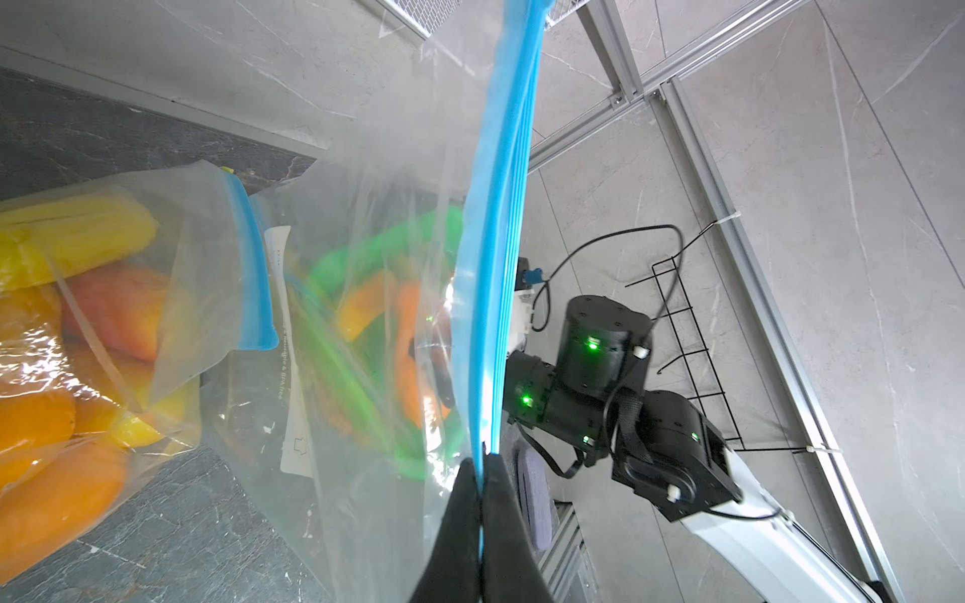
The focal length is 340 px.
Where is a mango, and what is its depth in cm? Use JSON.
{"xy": [118, 292], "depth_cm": 22.1}
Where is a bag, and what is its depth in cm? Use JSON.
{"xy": [88, 308], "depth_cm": 21.2}
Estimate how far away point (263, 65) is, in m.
0.390
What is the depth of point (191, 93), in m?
0.391
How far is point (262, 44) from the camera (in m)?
0.369
